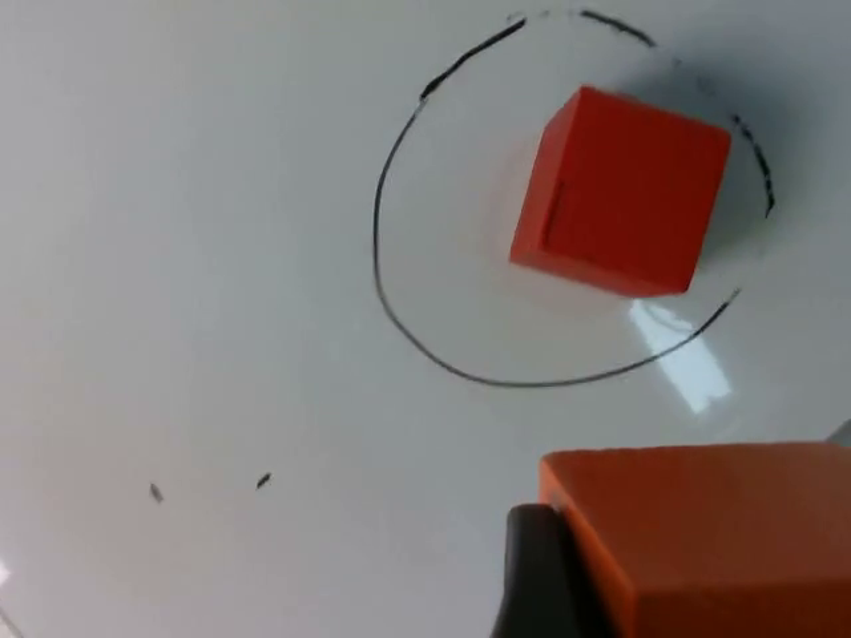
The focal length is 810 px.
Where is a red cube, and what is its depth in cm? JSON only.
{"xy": [628, 172], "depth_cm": 24.3}
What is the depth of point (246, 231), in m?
0.292
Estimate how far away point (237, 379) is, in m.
0.292
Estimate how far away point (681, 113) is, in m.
0.300
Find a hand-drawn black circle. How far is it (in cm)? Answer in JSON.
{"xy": [553, 384], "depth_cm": 29.9}
